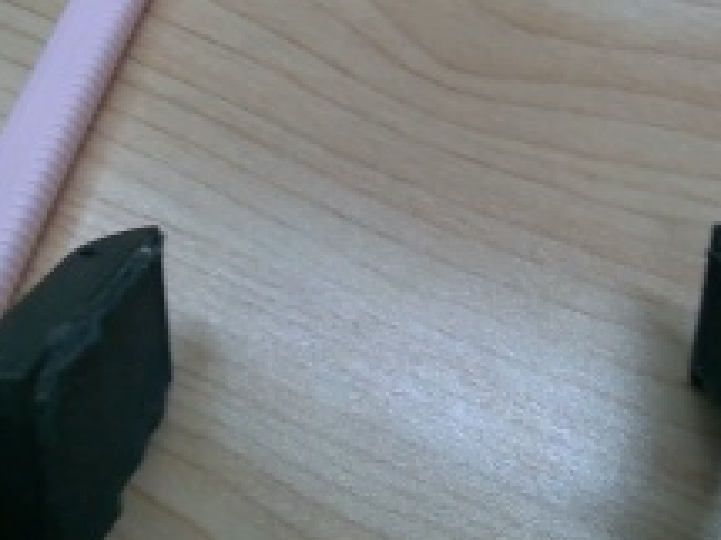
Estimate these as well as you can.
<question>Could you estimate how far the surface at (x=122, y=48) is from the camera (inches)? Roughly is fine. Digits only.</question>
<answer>5</answer>
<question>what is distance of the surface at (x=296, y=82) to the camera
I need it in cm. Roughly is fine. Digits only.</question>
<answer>13</answer>
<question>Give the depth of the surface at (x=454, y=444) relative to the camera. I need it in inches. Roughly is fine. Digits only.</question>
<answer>4</answer>
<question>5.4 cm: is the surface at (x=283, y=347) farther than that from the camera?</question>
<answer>yes</answer>
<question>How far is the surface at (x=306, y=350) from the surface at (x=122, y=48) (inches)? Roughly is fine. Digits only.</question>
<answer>3</answer>
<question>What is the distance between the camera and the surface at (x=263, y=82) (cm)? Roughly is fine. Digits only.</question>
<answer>13</answer>
